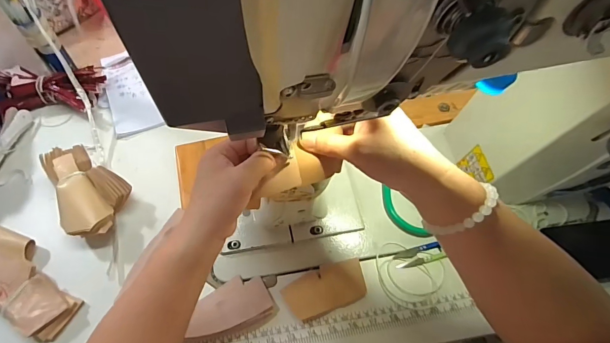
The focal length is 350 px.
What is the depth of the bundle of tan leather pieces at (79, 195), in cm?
51.4
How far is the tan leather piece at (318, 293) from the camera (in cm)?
45.0
